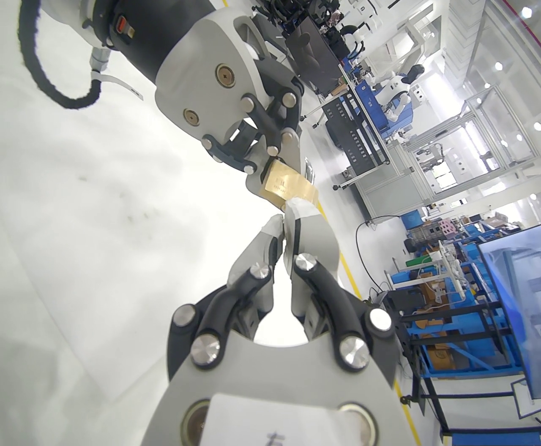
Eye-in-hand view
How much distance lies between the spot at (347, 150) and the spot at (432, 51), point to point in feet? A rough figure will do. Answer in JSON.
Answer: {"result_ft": 18}
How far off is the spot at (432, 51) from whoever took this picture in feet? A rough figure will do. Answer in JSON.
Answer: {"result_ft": 17}
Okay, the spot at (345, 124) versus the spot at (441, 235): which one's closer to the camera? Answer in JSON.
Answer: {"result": "spot at (345, 124)"}
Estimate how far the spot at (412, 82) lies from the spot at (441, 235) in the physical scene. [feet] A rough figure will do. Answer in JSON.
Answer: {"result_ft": 12}
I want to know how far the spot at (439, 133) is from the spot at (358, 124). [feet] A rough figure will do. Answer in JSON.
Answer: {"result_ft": 3}
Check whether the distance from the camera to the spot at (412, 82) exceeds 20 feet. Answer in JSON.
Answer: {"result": false}
